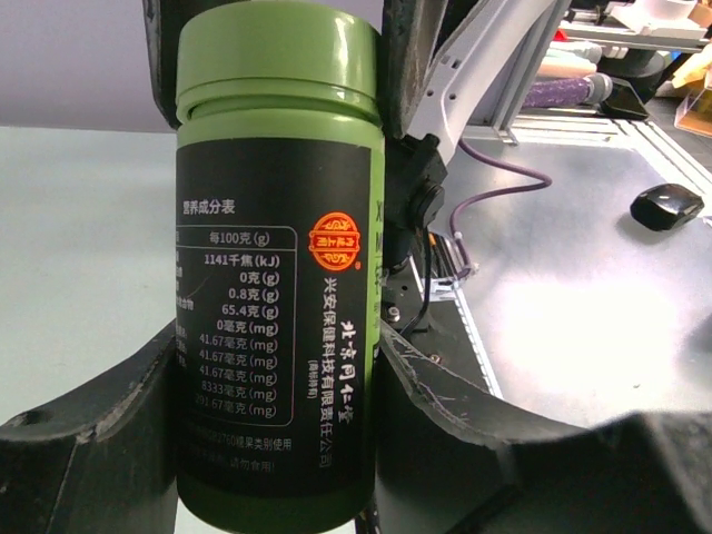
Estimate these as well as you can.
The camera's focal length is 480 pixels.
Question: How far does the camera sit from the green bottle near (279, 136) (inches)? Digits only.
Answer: 4

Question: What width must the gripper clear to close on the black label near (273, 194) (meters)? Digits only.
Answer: 0.04

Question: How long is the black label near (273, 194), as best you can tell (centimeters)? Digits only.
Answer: 7

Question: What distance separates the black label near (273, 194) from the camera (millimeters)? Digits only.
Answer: 94

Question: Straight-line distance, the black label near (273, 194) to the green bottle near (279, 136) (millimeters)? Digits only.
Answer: 11

